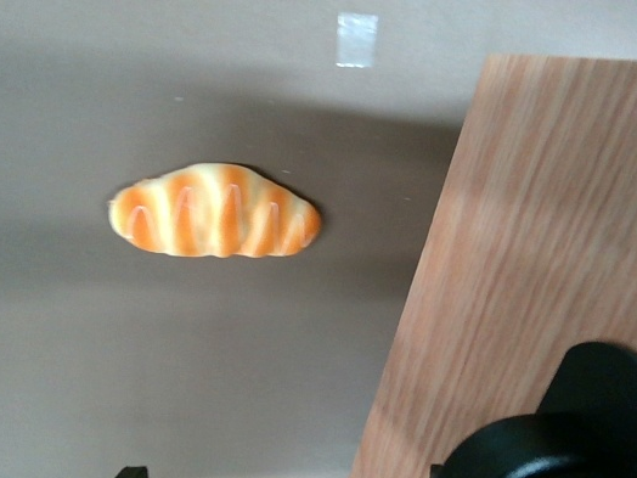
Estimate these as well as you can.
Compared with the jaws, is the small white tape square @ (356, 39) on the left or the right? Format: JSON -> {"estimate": "right"}
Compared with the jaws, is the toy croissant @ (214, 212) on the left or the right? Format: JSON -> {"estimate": "left"}
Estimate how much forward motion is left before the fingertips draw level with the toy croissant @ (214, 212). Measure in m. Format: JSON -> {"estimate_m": 0.147}
